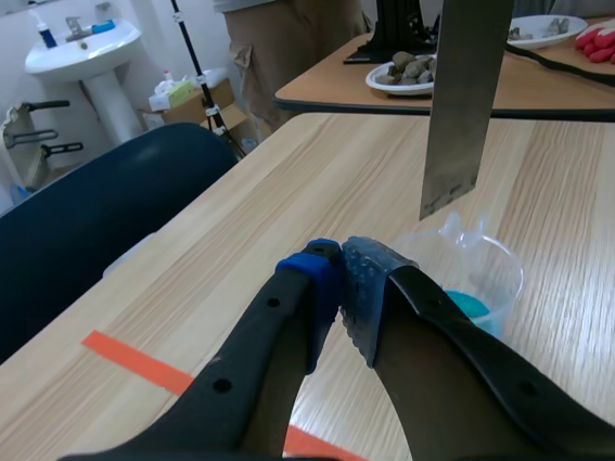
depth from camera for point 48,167 That's 2263 millimeters.
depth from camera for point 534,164 That's 516 millimeters.
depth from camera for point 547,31 That's 842 millimeters.
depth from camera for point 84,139 That's 2389 millimeters.
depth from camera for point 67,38 That's 2188 millimeters.
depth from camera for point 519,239 That's 420 millimeters.
